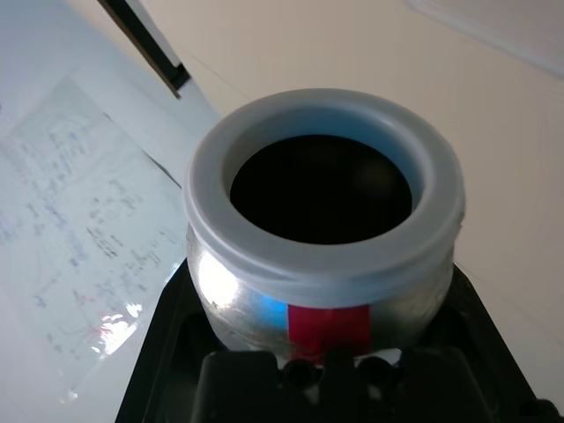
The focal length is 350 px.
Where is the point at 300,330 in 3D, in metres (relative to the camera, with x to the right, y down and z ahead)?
(0.003, 0.022, 0.066)

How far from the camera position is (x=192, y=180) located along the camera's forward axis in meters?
0.069

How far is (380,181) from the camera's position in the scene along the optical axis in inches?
3.22

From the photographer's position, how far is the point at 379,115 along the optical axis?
0.077 m

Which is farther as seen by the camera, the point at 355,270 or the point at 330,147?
the point at 330,147

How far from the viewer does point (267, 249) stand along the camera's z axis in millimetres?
61

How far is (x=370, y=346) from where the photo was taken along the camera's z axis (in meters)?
0.069

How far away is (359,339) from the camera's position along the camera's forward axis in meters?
0.067

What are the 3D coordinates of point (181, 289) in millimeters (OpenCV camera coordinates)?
(-26, 19, 87)

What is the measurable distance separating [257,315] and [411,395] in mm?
30

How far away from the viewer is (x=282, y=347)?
7.0cm

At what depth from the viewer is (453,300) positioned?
0.262 ft

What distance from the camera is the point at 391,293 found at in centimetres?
6.3

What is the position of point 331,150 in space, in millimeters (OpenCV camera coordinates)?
(12, -15, 83)

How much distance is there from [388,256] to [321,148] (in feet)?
0.111

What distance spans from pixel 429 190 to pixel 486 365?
0.037 meters

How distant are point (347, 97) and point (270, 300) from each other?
0.158ft

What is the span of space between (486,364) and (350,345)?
28mm

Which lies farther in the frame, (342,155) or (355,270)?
(342,155)

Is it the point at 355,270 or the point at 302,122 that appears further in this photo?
the point at 302,122

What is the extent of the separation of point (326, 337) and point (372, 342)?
1.0 centimetres
